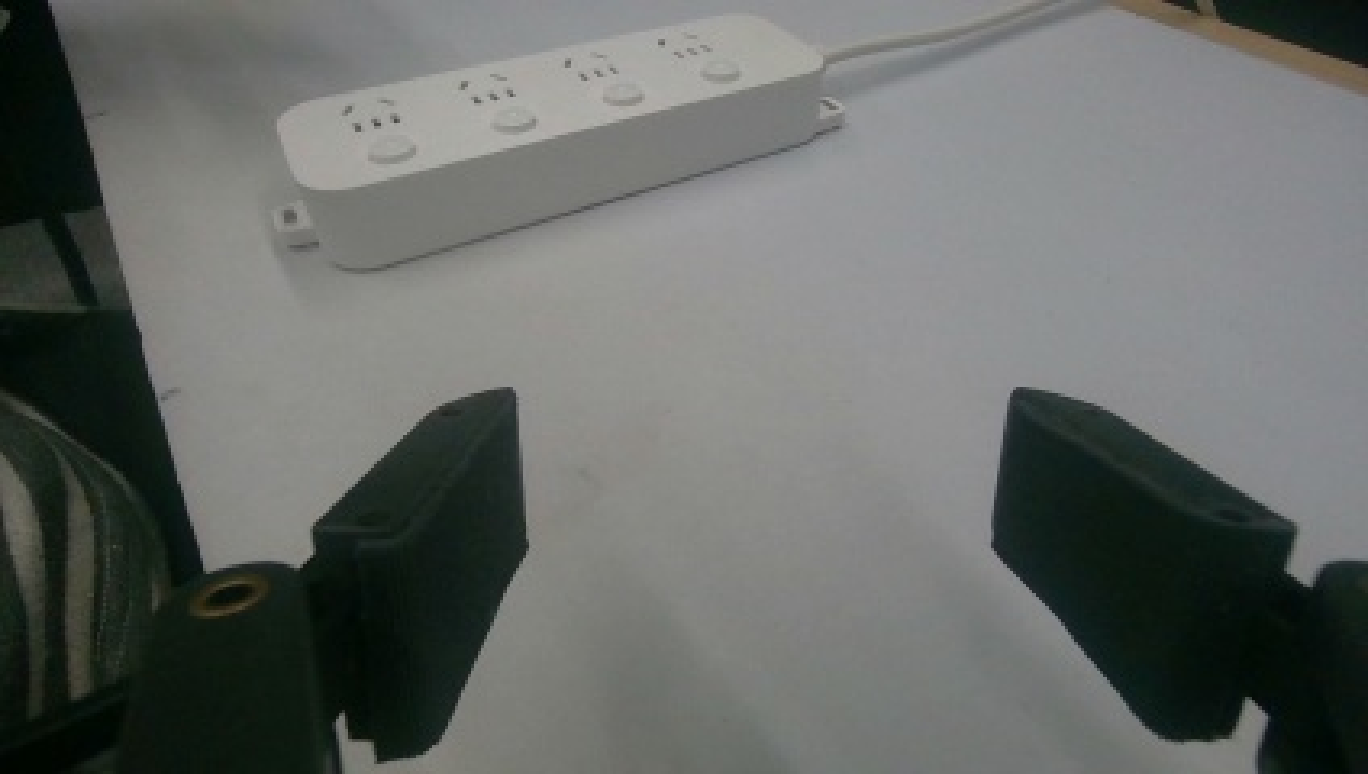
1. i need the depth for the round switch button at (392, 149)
~0.227 m
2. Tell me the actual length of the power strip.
~0.191 m
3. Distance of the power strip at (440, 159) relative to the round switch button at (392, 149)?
~0.016 m
